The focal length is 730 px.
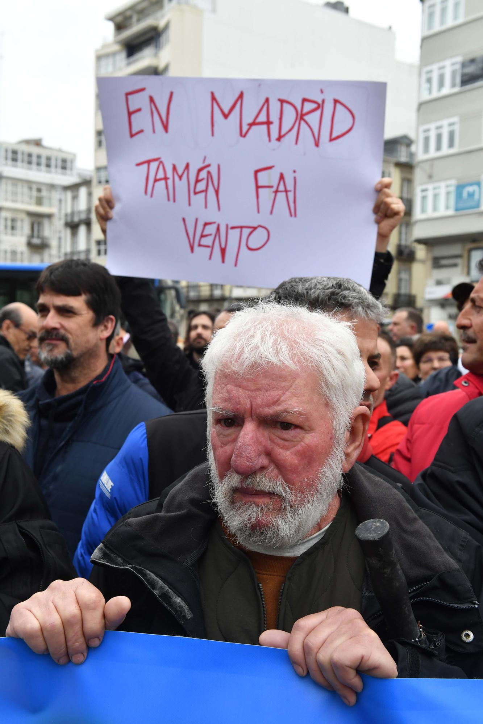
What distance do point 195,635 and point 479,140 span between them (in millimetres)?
31573

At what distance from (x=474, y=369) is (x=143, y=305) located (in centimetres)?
151

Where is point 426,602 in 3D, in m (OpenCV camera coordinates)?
(0.42, 0.54, 1.64)

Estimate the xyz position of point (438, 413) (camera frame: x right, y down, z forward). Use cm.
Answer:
(80, 21, 297)

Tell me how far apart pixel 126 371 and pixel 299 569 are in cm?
350

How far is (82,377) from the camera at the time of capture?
11.0 ft

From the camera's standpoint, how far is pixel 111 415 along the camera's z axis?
10.3 ft

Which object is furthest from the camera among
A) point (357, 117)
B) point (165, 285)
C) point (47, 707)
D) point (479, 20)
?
point (479, 20)

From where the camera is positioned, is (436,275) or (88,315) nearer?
(88,315)

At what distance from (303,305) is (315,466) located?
66 centimetres

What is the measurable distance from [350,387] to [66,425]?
176 centimetres

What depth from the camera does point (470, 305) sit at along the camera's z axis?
298 cm

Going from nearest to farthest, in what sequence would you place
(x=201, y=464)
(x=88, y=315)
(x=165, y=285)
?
(x=201, y=464) → (x=88, y=315) → (x=165, y=285)

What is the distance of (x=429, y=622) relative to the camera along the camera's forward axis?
165 cm

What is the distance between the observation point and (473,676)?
1.62 meters

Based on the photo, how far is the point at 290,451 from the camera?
1.63 meters

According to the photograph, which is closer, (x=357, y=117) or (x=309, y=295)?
(x=309, y=295)

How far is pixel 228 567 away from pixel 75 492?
131 centimetres

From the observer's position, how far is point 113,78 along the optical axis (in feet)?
10.3

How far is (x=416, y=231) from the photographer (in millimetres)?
33781

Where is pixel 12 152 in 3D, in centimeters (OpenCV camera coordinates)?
(-2397, -2198, 7619)

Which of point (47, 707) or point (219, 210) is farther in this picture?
point (219, 210)

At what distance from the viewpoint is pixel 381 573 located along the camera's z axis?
136cm
